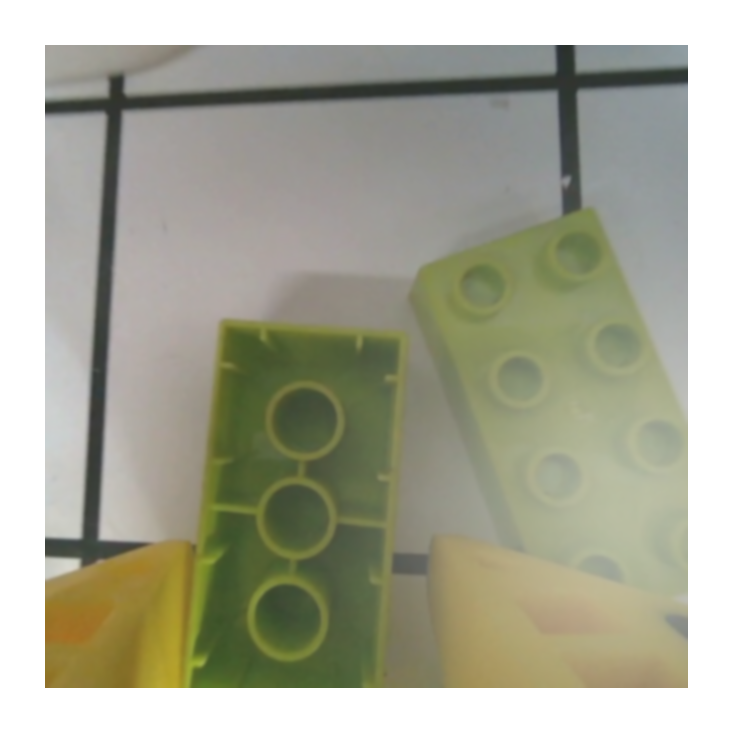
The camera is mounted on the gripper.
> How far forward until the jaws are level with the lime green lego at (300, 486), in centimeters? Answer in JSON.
{"result_cm": 1.1}
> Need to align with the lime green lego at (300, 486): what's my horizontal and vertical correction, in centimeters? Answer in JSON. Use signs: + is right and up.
{"right_cm": -0.2, "up_cm": 0.9}
